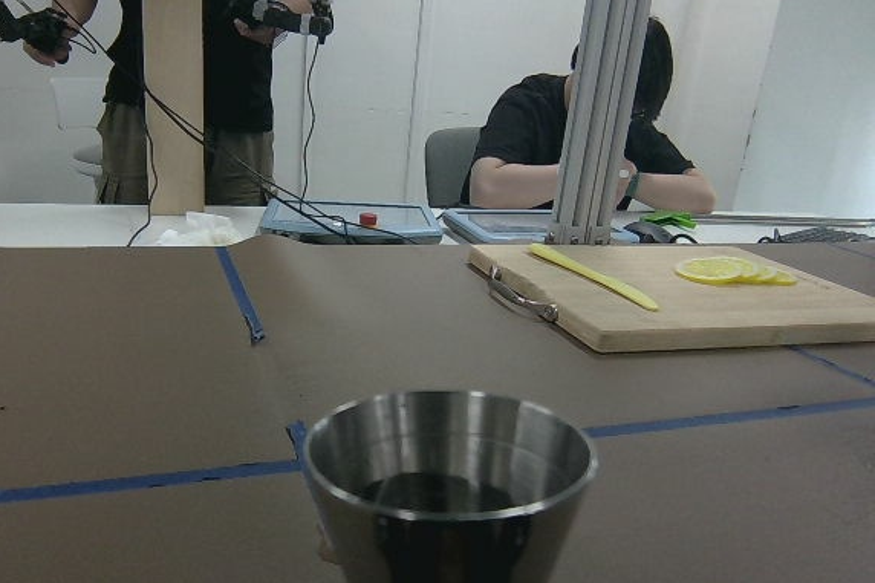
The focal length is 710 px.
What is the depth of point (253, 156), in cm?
164.3
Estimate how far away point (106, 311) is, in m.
0.513
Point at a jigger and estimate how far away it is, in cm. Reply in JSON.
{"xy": [448, 493], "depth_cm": 21.4}
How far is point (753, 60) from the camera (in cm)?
239.1
